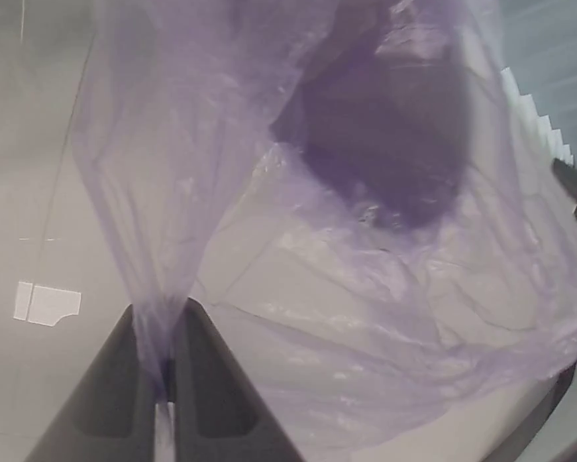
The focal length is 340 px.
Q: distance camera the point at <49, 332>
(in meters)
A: 0.278
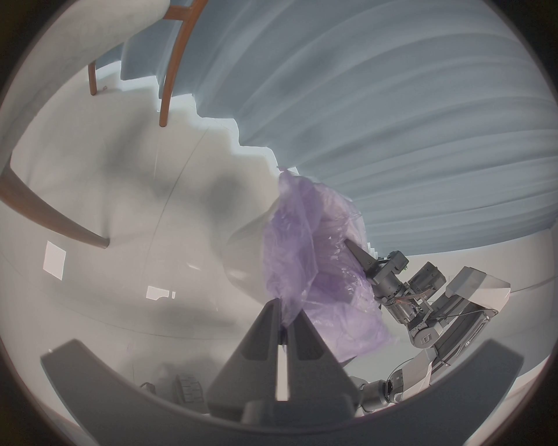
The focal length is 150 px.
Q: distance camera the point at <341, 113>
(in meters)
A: 0.431
